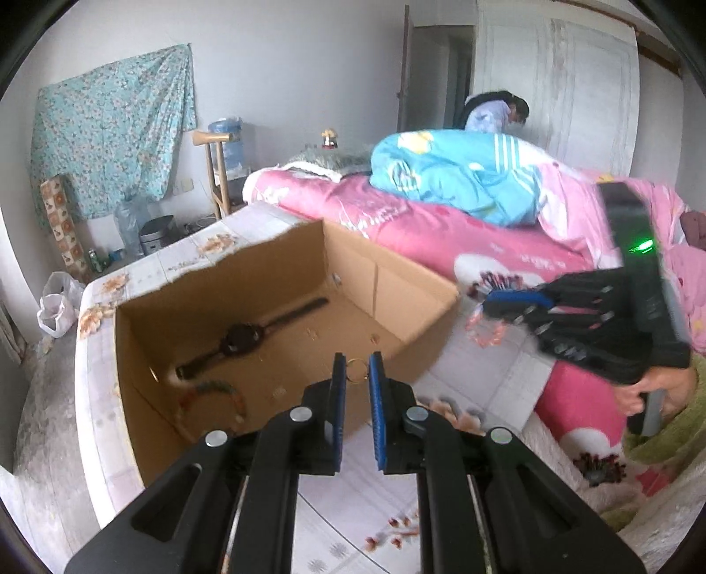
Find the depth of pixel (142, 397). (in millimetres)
Pixel (142, 397) sits about 175 millimetres away.
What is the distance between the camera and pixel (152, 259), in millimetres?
Looks like 505 millimetres.
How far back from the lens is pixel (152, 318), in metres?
0.249 metres.
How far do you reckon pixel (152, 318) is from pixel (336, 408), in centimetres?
~27.8 centimetres
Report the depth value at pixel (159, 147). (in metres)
Approximately 1.248 metres.
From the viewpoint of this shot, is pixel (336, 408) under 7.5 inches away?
yes
